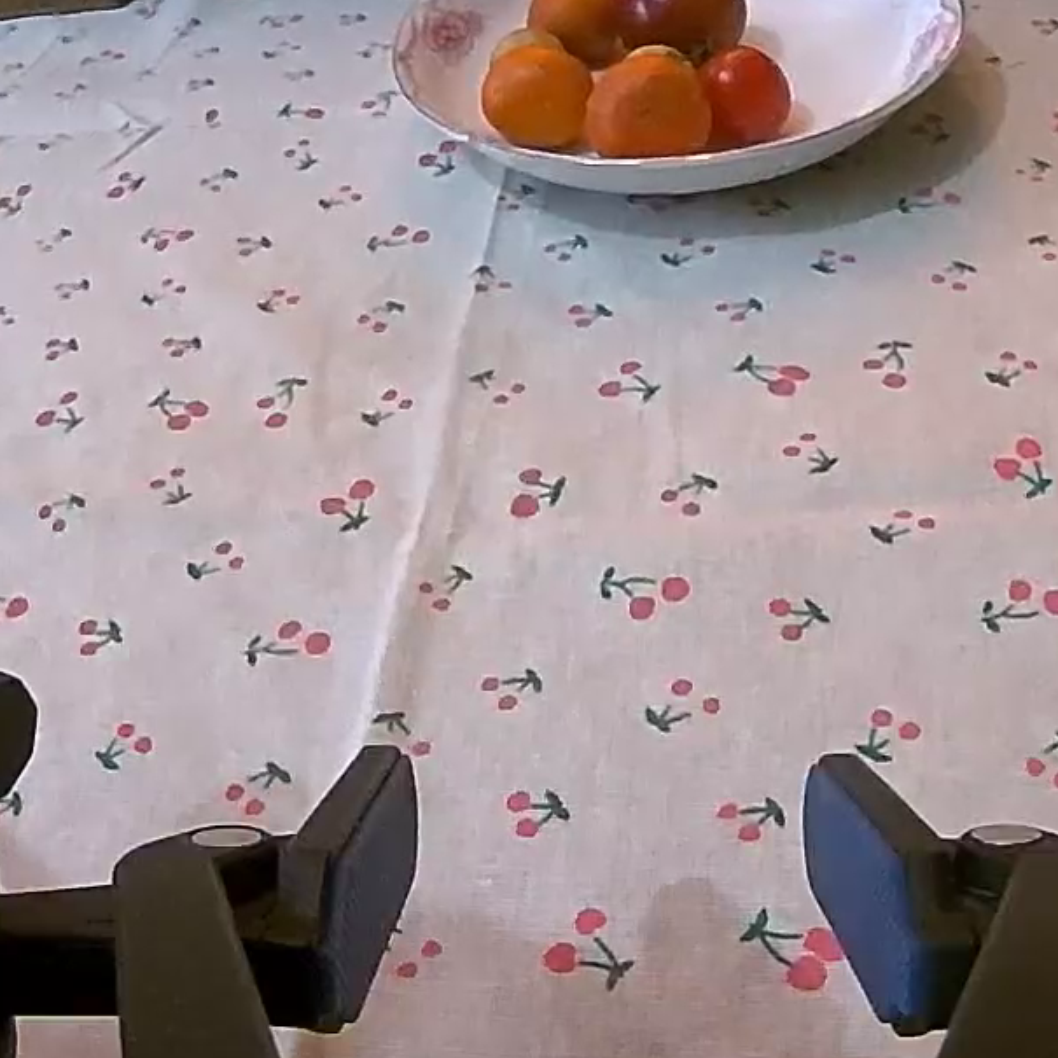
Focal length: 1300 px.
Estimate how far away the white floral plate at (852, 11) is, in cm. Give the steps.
True size: about 17.8 cm
Edges: (394, 65), (960, 36)
Apparent size = sqrt((960 - 394)^2 + (65 - 36)^2) = 567 px
Depth = focal length * true size / apparent size = 1300 * 17.8 / 567 = 40.8 cm
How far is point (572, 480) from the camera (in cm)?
30.2
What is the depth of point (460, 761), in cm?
25.0
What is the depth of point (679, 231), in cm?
36.7
